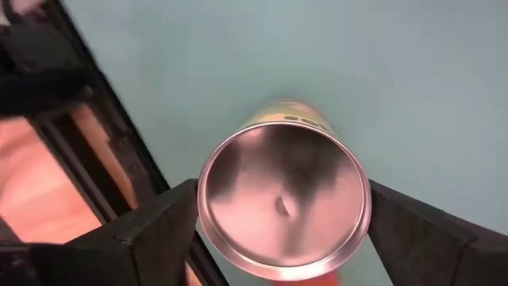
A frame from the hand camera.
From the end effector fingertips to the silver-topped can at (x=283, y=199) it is 0.005m.
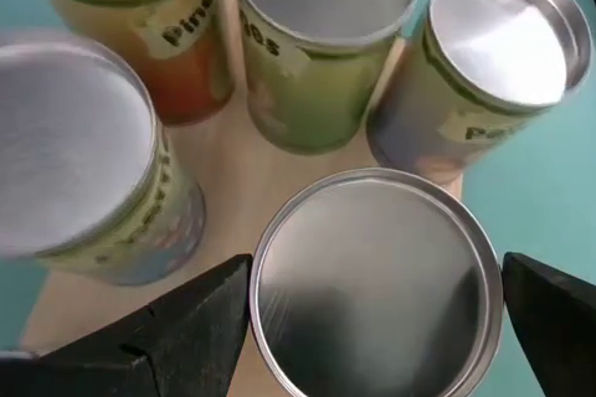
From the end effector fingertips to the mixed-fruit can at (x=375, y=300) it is 0.008m.
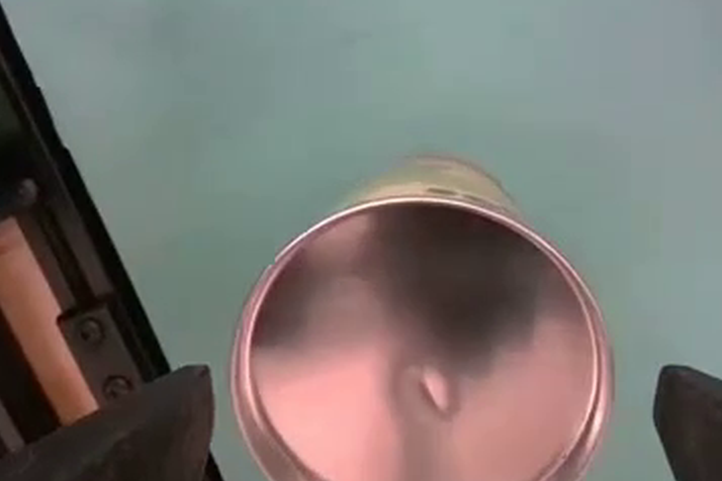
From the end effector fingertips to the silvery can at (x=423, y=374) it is 0.010m.
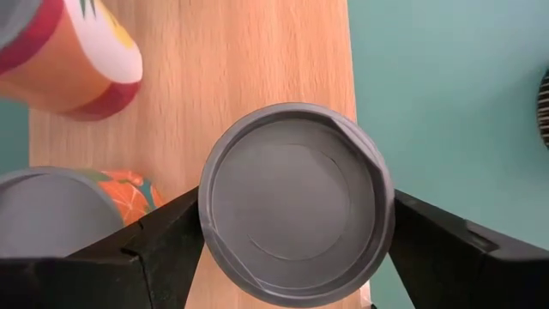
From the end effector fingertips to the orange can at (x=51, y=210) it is 0.102m.
